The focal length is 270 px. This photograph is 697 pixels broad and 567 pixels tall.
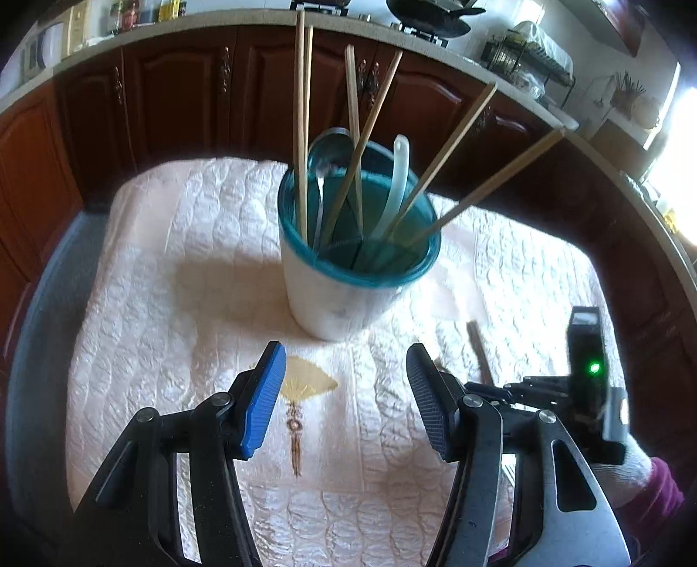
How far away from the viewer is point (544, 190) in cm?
81.4

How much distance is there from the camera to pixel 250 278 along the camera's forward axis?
254 mm

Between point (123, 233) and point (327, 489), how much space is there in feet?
1.06

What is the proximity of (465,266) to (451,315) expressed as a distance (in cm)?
8.4

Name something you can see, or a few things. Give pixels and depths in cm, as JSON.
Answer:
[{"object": "white spoon", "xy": [398, 170], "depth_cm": 19.4}, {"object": "cup", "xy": [348, 301], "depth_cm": 17.2}, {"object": "metal spoon", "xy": [329, 152], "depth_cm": 18.3}]

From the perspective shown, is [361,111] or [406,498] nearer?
[406,498]

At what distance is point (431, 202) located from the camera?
0.20 metres

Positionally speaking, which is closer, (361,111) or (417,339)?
(417,339)

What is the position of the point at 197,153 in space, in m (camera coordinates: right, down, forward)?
(-0.507, -0.453, 0.742)

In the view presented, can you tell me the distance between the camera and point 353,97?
0.17m

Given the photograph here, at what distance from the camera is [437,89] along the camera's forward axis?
24.78 inches

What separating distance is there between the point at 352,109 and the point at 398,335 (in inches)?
8.32

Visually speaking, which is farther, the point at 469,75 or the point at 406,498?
the point at 469,75

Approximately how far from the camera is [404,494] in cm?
17.2

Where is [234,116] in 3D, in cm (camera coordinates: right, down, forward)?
(-34.0, -52.3, 66.0)

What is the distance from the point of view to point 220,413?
0.07 metres

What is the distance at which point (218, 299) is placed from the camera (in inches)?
9.17

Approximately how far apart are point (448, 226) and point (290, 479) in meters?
0.34
